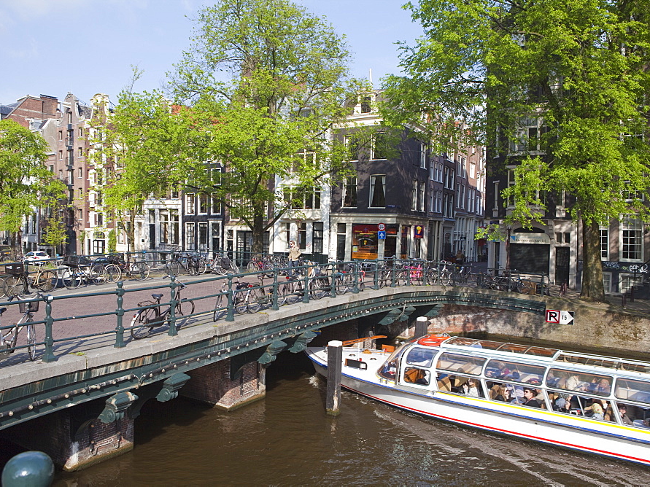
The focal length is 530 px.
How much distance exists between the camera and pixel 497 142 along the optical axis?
24.4m

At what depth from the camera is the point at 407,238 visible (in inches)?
1433

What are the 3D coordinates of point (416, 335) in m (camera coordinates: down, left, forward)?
(3.31, -3.27, 19.14)

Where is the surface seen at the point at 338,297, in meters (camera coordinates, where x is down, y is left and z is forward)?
(1.64, -0.42, 16.04)

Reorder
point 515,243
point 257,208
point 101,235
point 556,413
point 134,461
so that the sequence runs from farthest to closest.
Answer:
1. point 101,235
2. point 515,243
3. point 257,208
4. point 556,413
5. point 134,461

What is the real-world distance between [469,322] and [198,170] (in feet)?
45.2

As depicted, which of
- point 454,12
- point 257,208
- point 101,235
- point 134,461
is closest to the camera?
point 134,461

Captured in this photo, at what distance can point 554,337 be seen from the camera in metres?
22.6

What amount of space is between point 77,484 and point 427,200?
3280 centimetres

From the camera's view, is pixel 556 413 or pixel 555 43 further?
pixel 555 43

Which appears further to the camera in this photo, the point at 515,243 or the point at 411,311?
the point at 515,243

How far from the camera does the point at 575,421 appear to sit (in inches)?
500

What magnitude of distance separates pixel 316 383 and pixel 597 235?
44.5ft

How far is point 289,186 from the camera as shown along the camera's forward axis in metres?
26.9

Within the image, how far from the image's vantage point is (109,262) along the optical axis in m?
20.2

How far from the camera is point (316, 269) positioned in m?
19.3

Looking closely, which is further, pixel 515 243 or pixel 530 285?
pixel 515 243

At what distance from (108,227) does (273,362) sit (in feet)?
109

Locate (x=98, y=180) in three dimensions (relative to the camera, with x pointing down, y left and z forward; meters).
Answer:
(-5.53, 19.81, 45.87)

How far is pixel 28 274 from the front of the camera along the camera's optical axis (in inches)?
611

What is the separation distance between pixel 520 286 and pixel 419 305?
6120 mm

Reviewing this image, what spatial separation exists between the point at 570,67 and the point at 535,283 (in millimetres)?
9588

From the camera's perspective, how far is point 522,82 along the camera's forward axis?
20421mm
